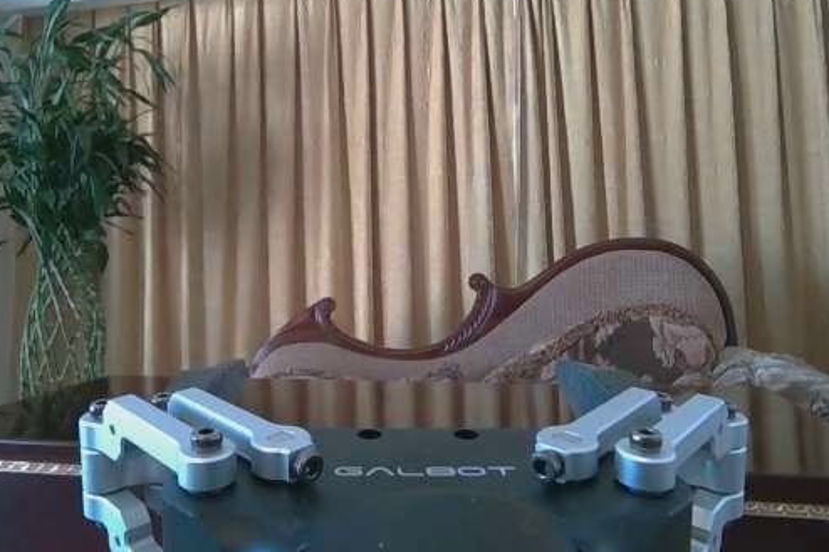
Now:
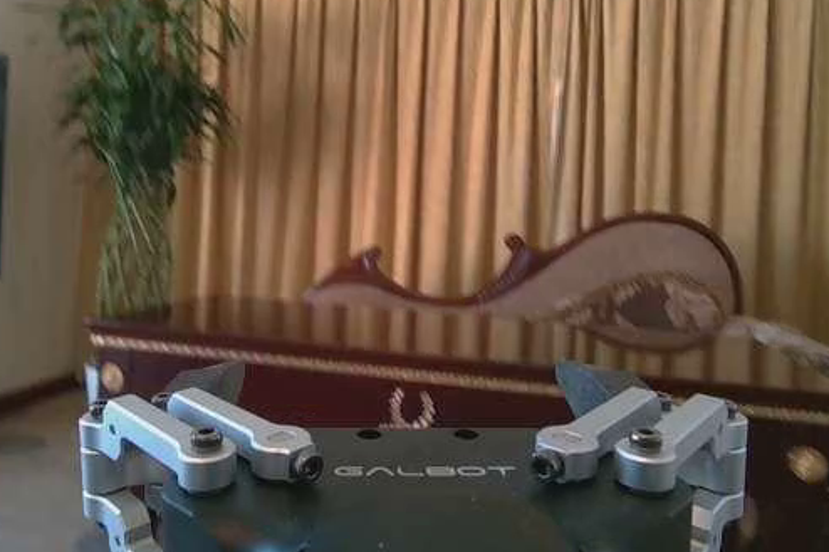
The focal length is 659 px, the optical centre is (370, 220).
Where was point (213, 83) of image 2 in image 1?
[146, 132]
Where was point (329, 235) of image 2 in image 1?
[283, 288]
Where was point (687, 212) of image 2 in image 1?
[664, 236]
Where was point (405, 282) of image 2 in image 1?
[367, 335]
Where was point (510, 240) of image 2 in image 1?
[474, 281]
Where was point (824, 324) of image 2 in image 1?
[824, 348]
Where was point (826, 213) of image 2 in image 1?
[812, 227]
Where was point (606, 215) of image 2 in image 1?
[579, 246]
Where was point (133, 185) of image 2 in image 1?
[55, 249]
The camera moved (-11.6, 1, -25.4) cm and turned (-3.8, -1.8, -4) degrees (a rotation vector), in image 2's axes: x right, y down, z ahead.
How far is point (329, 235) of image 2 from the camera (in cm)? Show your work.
In image 1: (283, 288)
Lens distortion: small
Corrected for the turn = (283, 288) rotated by (3.8, 1.8, 4) degrees = (301, 238)
Parallax in x = 301 − 329 = -28 px
Pixels from centre = 301 − 370 = -69 px
Depth = (focal length × move right − pixels from centre × move ahead) ÷ parallax = (659 × (-11.6) − (-69) × (-25.4)) ÷ (-28) = (-7644.4 − 1752.6) ÷ (-28) = -9397 ÷ (-28) = 335.6 cm
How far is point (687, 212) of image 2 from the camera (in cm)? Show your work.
In image 1: (664, 236)
Lens distortion: small
Corrected for the turn = (664, 236) rotated by (3.8, 1.8, 4) degrees = (689, 214)
Parallax in x = 689 − 687 = 2 px, too small to triangulate
Depth ≈ 291.5 cm
